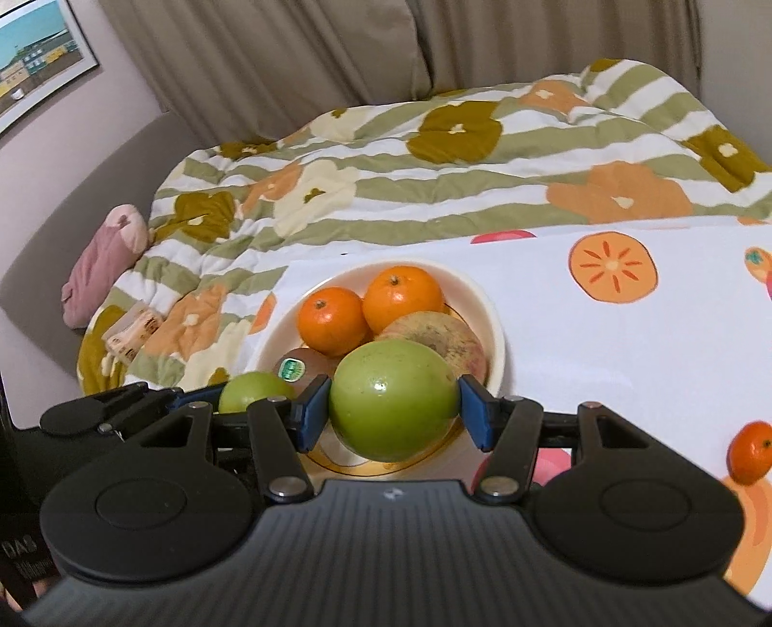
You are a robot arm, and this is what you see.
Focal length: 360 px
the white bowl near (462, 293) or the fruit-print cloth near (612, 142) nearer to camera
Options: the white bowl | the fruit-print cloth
the white bowl
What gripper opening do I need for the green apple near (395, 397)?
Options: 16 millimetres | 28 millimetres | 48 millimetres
48 millimetres
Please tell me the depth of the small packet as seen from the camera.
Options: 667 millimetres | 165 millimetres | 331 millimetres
667 millimetres
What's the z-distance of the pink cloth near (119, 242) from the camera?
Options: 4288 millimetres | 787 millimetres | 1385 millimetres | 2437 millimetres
787 millimetres
